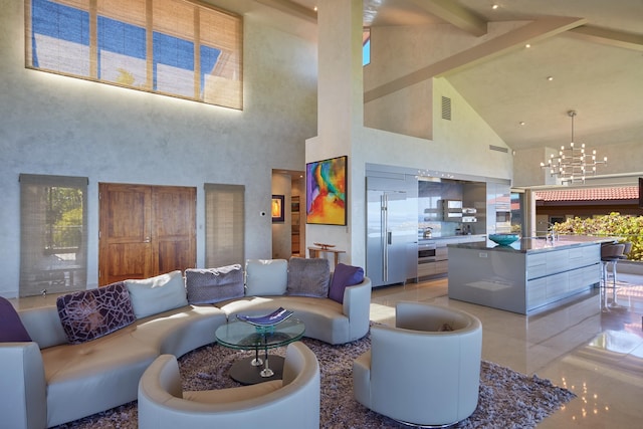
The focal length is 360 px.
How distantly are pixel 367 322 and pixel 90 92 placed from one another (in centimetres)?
655

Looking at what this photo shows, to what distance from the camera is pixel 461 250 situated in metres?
5.86

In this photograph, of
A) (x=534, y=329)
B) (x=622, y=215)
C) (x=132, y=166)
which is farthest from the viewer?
(x=622, y=215)

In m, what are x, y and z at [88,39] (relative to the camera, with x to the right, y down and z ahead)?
(-4.35, -3.27, 6.64)

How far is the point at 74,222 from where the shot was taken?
21.4 feet

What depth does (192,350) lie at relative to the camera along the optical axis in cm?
368

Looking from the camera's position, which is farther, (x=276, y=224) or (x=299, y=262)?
(x=276, y=224)

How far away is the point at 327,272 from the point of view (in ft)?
15.3

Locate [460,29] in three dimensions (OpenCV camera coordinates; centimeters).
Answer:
(275, -365, 702)

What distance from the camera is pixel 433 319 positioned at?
9.79 ft

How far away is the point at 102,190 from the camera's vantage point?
6.86m

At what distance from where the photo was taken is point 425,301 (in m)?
5.83

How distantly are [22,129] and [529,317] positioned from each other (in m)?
8.62

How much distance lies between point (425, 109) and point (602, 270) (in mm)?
4623

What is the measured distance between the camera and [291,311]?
12.2ft

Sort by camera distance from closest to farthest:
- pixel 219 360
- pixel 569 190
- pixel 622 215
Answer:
pixel 219 360, pixel 622 215, pixel 569 190

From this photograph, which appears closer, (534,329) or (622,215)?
(534,329)

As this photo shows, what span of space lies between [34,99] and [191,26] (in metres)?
3.37

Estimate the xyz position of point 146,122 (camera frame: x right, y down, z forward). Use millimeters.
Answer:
(-3570, -1882, 7234)

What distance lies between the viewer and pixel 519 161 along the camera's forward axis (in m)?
9.82

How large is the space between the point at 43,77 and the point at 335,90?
5166 millimetres

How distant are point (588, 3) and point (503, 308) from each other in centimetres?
438

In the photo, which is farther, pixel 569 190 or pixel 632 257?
pixel 569 190
